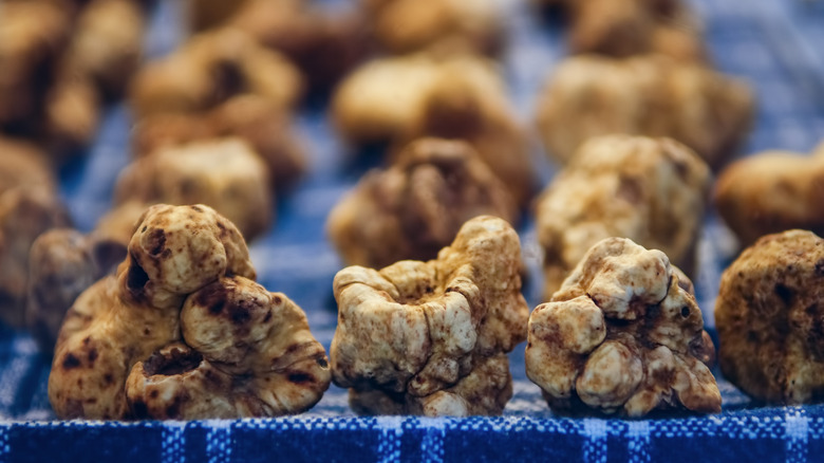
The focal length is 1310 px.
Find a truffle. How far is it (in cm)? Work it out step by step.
Pixel: (433, 328)
Edges: (351, 389), (520, 262)
Size in pixels = √((520 - 351)² + (389 - 262)²) = 211 px
True size ≈ 4.7 cm
Depth = focal length · true size / size in pixels = 1310 · 4.7 / 211 = 29.2 cm
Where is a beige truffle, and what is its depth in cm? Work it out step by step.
Pixel: (184, 332)
Edges: (59, 334), (306, 330)
Size in pixels = √((306 - 59)² + (334 - 330)²) = 247 px
True size ≈ 5.5 cm
Depth = focal length · true size / size in pixels = 1310 · 5.5 / 247 = 29.2 cm
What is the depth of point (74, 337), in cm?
30.2
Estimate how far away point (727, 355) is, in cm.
31.1
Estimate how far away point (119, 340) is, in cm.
29.3
